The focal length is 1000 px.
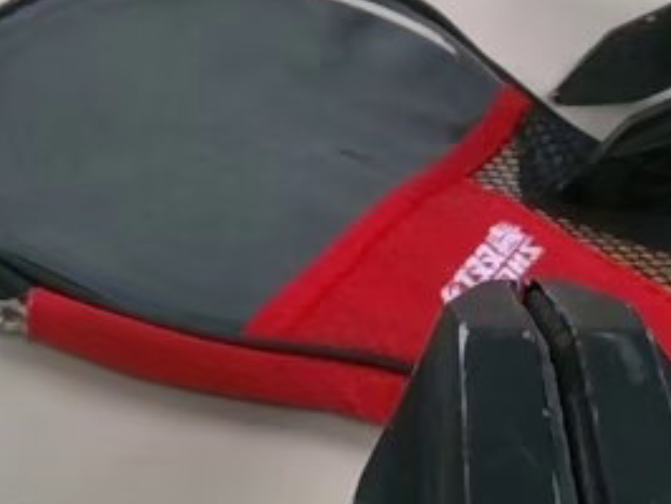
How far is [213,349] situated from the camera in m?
0.242

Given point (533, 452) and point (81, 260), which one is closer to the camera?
point (533, 452)

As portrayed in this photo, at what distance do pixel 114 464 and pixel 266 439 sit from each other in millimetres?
35

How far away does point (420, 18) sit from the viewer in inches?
14.16

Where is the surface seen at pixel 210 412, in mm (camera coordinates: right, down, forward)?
(-30, 39, 247)

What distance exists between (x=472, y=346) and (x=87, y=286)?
202mm

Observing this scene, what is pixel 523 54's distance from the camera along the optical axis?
37.1 centimetres

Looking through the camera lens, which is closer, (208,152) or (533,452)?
(533,452)

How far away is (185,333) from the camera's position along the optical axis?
24.5 cm

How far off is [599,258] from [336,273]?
0.071 metres

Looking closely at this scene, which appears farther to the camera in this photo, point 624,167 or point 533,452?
point 624,167

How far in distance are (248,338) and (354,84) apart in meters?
0.121

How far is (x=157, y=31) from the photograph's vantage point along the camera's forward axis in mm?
351

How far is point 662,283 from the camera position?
0.257m

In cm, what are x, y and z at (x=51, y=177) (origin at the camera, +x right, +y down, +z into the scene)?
(-8.2, -2.2, 30.0)

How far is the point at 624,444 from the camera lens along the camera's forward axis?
0.066 meters

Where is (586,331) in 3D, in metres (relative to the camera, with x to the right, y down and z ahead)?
(0.020, 0.006, 0.078)

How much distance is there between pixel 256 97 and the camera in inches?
12.95

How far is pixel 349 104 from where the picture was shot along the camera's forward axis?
0.326 m

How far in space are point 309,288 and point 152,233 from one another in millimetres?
52

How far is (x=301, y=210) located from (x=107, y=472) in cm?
9.2
